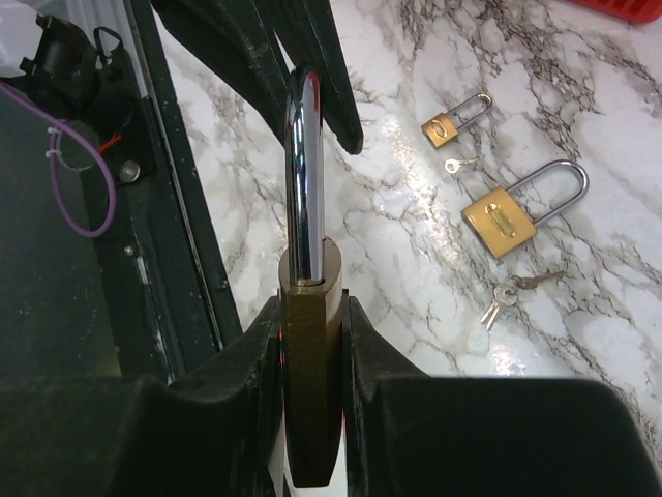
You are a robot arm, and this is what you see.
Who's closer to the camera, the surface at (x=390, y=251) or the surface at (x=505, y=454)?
the surface at (x=505, y=454)
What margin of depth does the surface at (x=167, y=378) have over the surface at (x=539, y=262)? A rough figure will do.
~7 cm
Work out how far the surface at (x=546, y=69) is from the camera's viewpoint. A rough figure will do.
~41 cm
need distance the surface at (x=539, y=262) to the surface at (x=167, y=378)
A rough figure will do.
~41 cm
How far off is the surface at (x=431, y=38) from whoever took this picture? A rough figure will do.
~45 cm
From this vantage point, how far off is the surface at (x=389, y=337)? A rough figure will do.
~40 cm
